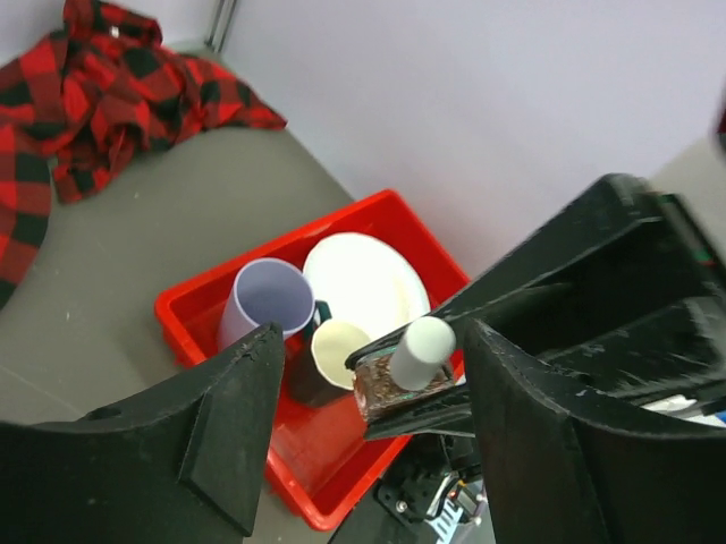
How wide must the gripper open to fit around the white cap? Tell me briefly. It's about 1.5 cm across.
Report the depth value at the white cap. Tell me briefly. About 13.8 cm from the camera.
Along the viewing direction, how far away is the red tray? Tell me briefly. The red tray sits about 52.0 cm away.
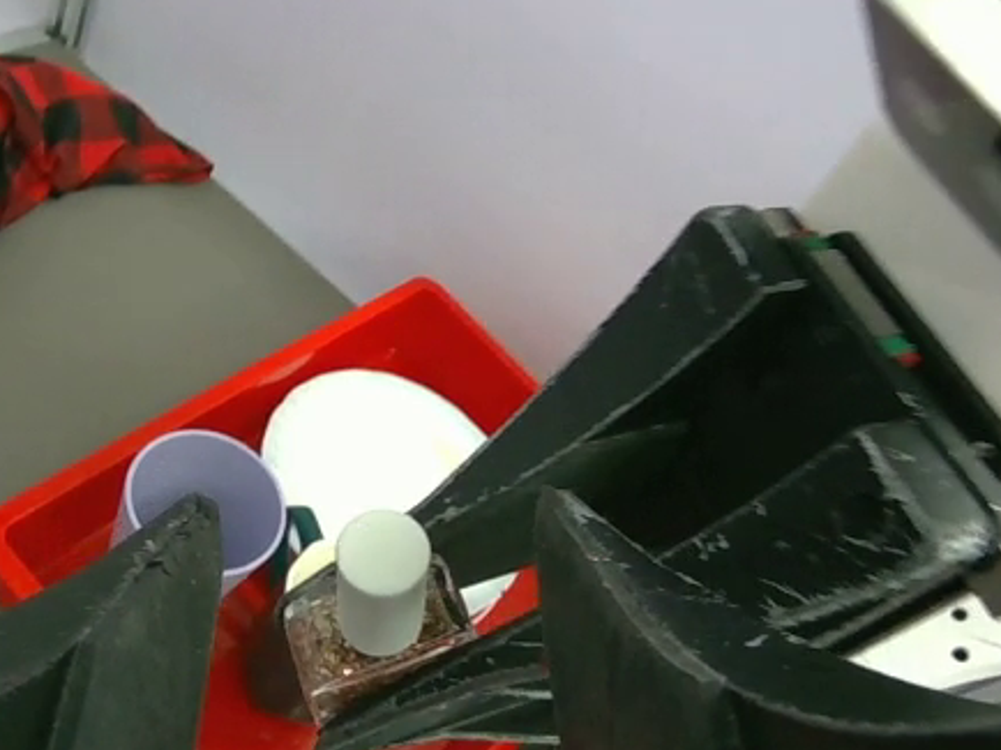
Report the depth value at the white cap seen at (381,545). Tell me briefly. About 14.7 cm from the camera.
Along the viewing direction, how far away is the bottle? Tell me briefly. The bottle sits about 14.9 cm away.
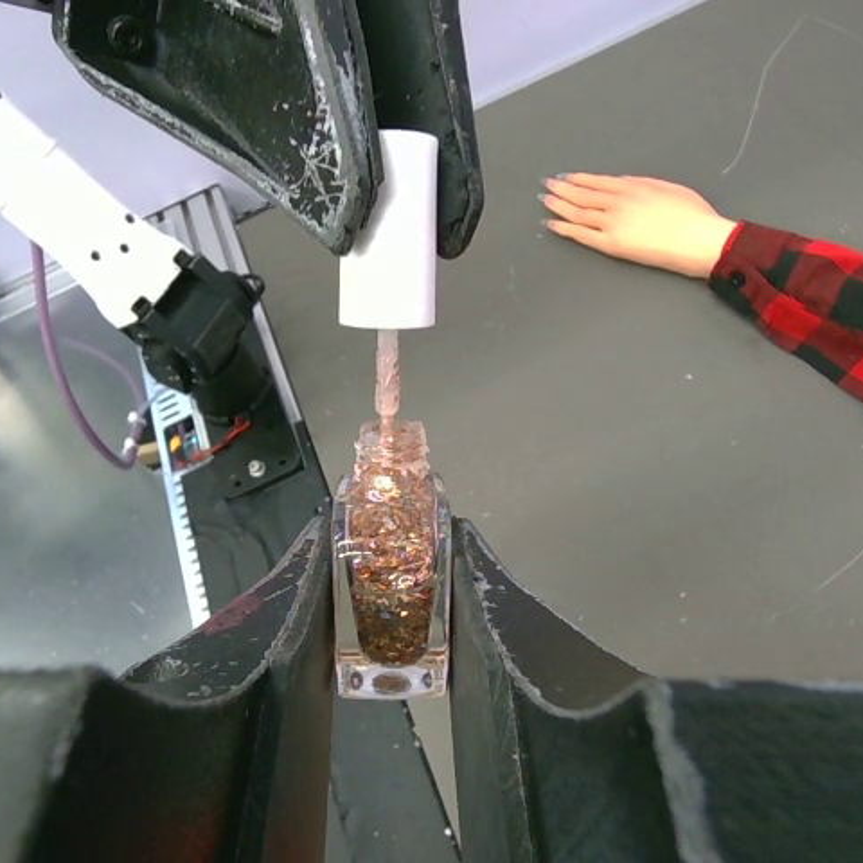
Report the depth value at the glitter polish bottle. Tell me briefly. About 11.9 cm from the camera.
Along the viewing direction, how far away is the white cap seen at (389,265)? Tell me briefly. The white cap seen at (389,265) sits about 11.3 cm away.
